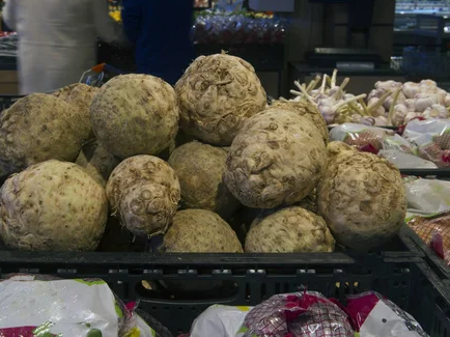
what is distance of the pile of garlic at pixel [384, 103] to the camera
197.1 centimetres.
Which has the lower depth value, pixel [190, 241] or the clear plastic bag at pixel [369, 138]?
Pixel [190, 241].
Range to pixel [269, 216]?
97.2 centimetres.
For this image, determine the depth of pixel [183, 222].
96.9 centimetres.
